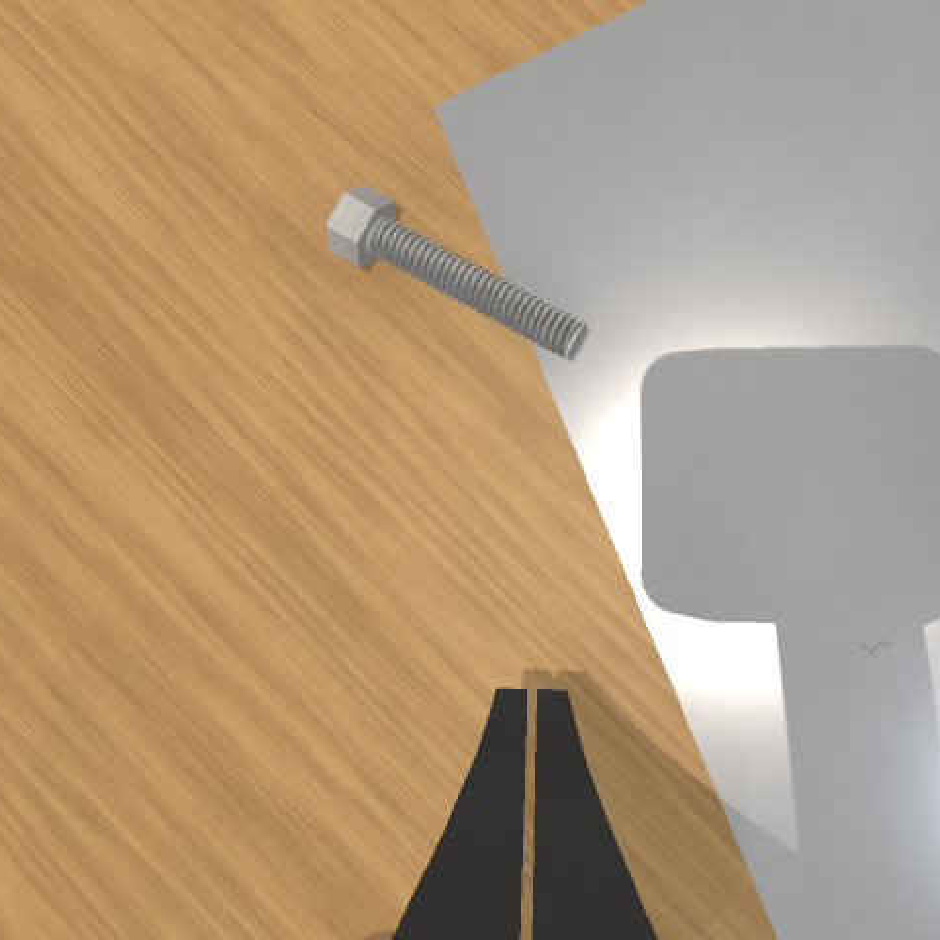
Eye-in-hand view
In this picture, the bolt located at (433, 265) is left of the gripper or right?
left
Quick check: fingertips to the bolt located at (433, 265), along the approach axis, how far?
roughly 3.0 cm
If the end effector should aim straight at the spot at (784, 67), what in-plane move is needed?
right: 3.5 cm; up: 7.9 cm
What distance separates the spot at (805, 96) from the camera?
roughly 15.7 cm
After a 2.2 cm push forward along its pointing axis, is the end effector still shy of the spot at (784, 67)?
yes
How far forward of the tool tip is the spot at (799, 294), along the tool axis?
roughly 2.8 cm
